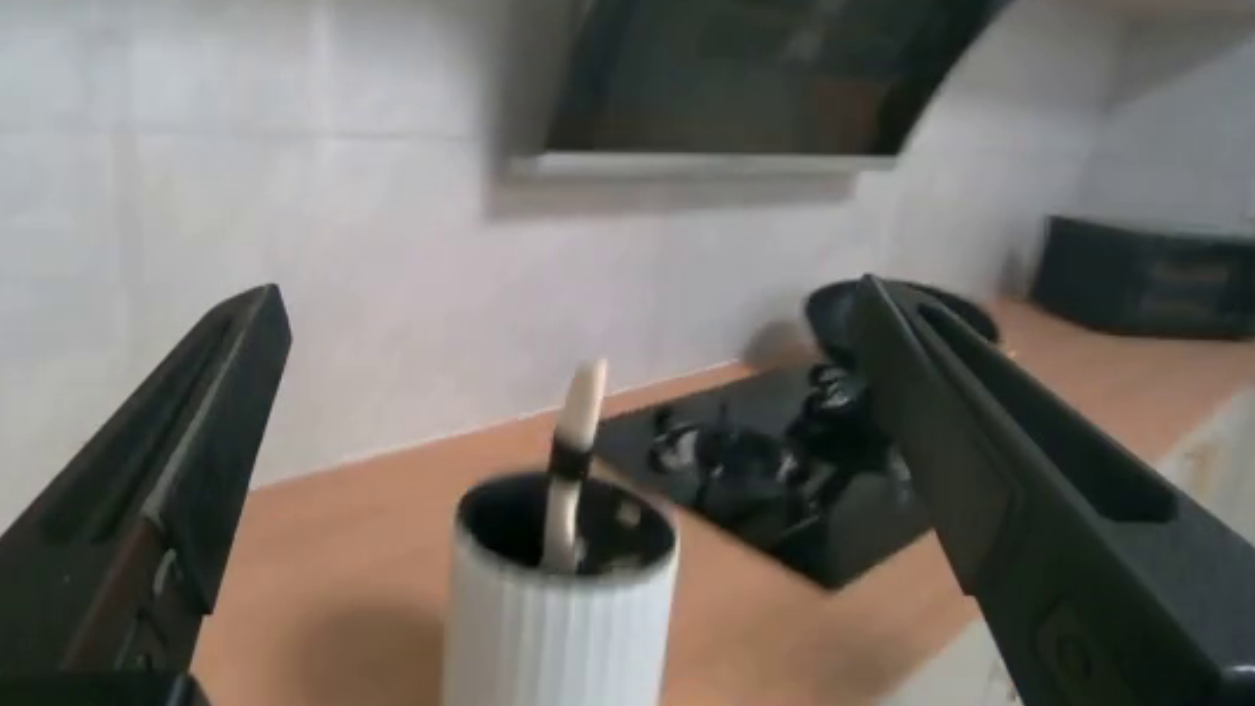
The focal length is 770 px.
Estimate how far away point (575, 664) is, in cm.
44.8
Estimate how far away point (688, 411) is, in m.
1.146
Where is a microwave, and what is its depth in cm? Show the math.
Pixel: (1136, 280)
Endpoints: (1147, 334), (1156, 227)
Span in the image = √((1156 − 1147)² + (334 − 227)²) = 107 px
Real span ≈ 21.6 cm
Depth = focal length × real span ÷ span in the image = 770 × 21.6 ÷ 107 = 155.4 cm
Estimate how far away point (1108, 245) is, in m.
1.537
